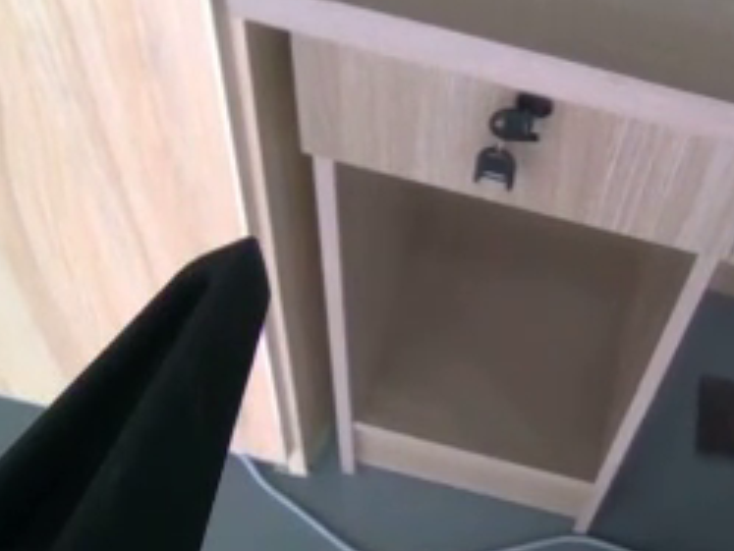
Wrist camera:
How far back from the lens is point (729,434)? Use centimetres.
around 111.6 centimeters

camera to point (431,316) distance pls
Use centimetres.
around 108.0 centimeters

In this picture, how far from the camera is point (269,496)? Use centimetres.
around 110.3 centimeters

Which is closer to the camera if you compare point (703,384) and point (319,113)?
point (319,113)

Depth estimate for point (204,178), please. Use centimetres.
around 66.4 centimeters

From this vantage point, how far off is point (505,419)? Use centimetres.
around 101.0 centimeters

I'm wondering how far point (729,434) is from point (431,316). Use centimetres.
around 39.7 centimeters

